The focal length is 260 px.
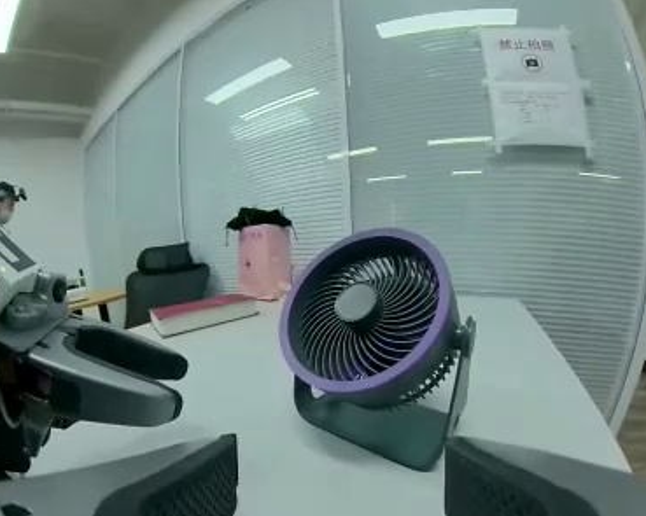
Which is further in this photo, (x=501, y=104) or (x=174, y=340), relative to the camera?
(x=501, y=104)

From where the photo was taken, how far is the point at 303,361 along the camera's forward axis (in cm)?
20.7

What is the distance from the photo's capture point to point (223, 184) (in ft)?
4.485

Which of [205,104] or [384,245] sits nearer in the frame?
[384,245]

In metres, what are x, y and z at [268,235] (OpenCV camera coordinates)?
(-0.192, -0.083, 0.942)

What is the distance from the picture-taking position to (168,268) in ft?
4.582

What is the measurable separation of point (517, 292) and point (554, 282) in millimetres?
130

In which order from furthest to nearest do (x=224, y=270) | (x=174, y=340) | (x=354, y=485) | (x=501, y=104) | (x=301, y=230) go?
(x=224, y=270)
(x=301, y=230)
(x=501, y=104)
(x=174, y=340)
(x=354, y=485)

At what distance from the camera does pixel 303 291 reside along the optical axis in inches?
10.04

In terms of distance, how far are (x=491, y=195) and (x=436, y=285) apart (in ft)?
2.648

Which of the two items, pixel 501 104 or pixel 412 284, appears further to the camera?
pixel 501 104

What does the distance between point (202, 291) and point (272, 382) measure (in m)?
1.216

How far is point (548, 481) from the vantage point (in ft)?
0.108

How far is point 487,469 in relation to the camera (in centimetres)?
4.7

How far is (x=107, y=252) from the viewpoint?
2.274m

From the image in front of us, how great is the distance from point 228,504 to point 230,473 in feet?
0.038

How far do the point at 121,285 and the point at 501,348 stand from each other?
2.818 meters

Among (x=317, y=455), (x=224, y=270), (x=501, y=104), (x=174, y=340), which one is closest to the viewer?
(x=317, y=455)

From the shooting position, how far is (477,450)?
0.058 meters

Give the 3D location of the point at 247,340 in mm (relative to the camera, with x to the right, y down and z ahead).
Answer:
(-160, 170, 528)

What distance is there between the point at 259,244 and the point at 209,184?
2.377ft

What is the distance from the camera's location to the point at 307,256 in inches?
44.87

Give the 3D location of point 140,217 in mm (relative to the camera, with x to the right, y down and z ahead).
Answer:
(-1388, -354, 1847)
